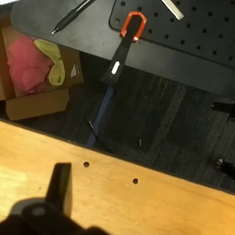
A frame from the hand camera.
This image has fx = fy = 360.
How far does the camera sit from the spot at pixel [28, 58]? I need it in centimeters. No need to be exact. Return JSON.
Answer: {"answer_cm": 128}
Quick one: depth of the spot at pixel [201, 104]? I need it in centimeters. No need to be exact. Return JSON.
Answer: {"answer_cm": 145}
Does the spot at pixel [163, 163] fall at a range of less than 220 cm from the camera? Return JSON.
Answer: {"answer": true}
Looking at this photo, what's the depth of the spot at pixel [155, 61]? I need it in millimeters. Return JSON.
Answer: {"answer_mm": 551}
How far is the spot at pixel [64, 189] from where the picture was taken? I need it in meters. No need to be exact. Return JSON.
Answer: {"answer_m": 0.13}
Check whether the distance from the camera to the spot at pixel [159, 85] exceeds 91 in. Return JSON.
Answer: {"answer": false}
